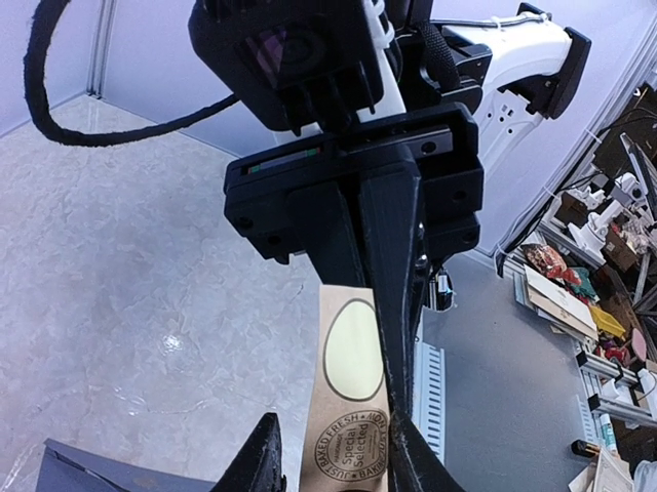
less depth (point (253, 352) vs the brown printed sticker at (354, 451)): the brown printed sticker at (354, 451)
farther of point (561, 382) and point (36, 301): point (561, 382)
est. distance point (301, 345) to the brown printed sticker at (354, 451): 35 cm
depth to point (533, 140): 61 cm
